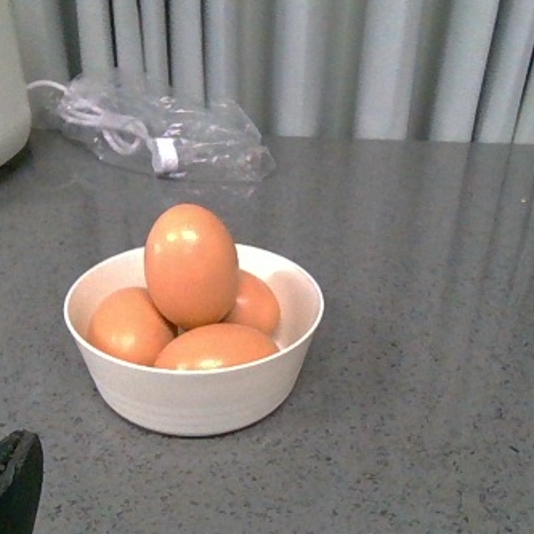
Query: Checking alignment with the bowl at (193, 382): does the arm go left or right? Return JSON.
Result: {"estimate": "left"}
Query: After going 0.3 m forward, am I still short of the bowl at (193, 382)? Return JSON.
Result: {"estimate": false}
